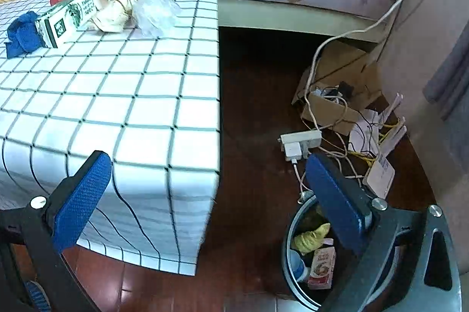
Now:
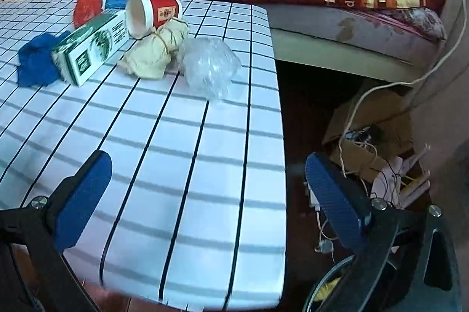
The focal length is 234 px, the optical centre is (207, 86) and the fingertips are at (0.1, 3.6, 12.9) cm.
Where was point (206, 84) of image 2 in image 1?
[151, 22]
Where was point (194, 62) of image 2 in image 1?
[142, 11]
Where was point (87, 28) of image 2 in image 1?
[62, 3]
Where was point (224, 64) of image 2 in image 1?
[165, 8]
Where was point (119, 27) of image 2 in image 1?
[87, 2]
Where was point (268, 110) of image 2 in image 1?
[206, 41]
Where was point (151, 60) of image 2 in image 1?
[112, 18]
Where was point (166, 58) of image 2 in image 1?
[124, 16]
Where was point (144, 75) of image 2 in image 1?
[107, 30]
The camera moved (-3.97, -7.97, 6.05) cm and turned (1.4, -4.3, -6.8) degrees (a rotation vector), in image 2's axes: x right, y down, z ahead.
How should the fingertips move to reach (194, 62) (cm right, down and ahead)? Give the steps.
Same point in image 1: (142, 11)
Lens distortion: too large to triangulate
Depth by eye ~ 25.6 cm
Right of the camera = (x - centre x) * depth / focal length = (194 - 207) * 25.6 / 234 = -1.4 cm
Down from the camera = (y - centre y) * depth / focal length = (62 - 86) * 25.6 / 234 = -2.6 cm
Offset = (right, down, depth) - fingertips = (-1.4, -2.6, 25.6) - (0.1, 3.6, 12.9) = (-1.5, -6.2, 12.7) cm
Between the fingers? no
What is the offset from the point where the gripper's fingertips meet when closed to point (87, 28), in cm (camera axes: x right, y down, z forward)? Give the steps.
Same point in image 1: (62, 3)
Lens distortion: too large to triangulate
Depth by eye ~ 28.4 cm
Right of the camera ~ -16.4 cm
Down from the camera ~ -7.9 cm
Offset = (right, down, depth) - fingertips = (-16.4, -7.9, 28.4) - (0.1, 3.6, 12.9) = (-16.5, -11.5, 15.5) cm
Between the fingers? no
